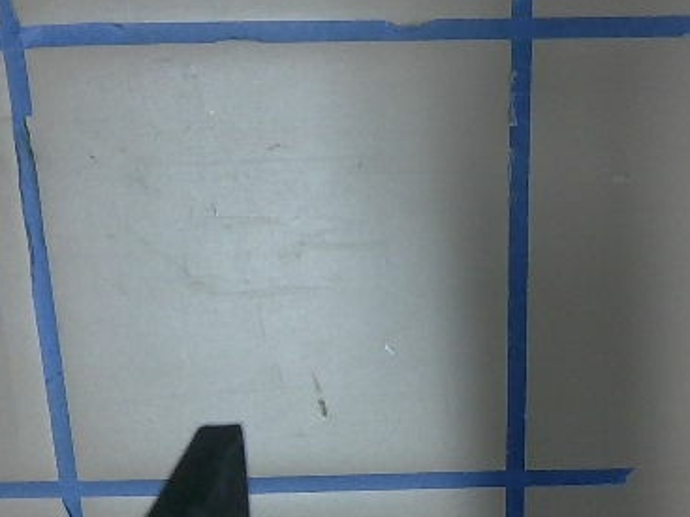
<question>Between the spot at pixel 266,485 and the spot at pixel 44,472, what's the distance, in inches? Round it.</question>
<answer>5</answer>
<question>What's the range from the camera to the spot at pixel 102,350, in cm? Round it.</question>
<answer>47</answer>
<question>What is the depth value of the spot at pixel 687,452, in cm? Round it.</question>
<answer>46</answer>
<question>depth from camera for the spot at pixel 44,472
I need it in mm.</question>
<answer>491</answer>
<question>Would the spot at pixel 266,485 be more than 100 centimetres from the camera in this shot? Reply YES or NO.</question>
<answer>NO</answer>
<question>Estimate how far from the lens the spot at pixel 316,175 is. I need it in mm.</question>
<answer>432</answer>
